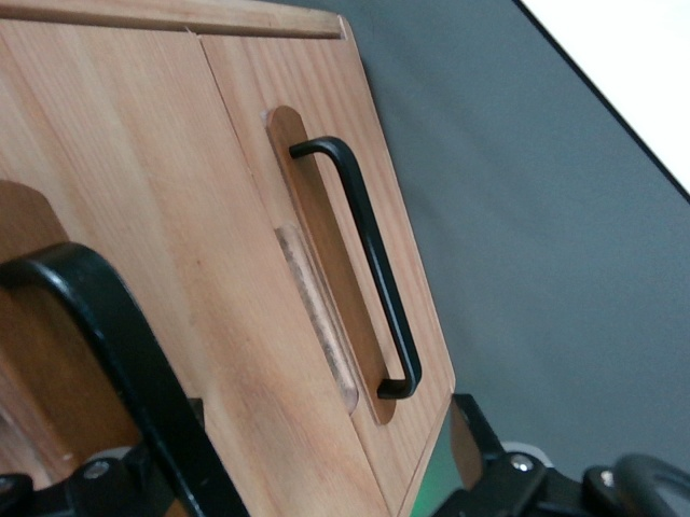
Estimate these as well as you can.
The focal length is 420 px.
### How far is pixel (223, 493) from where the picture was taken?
4.9 inches

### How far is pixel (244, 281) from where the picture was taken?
7.5 inches

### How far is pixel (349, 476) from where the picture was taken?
9.4 inches

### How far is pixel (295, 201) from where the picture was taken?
8.9 inches

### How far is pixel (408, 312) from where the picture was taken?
13.0 inches

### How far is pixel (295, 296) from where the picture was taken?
8.7 inches

